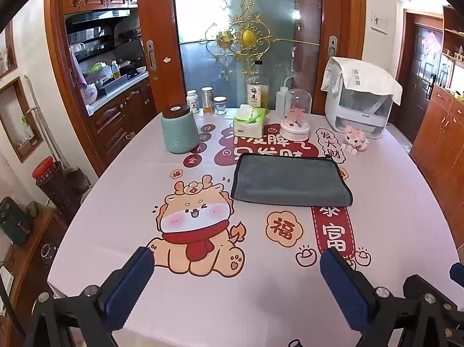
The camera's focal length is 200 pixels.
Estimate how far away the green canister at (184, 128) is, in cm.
58.9
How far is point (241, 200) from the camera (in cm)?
44.9
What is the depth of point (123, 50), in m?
1.579
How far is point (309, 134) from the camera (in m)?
0.670
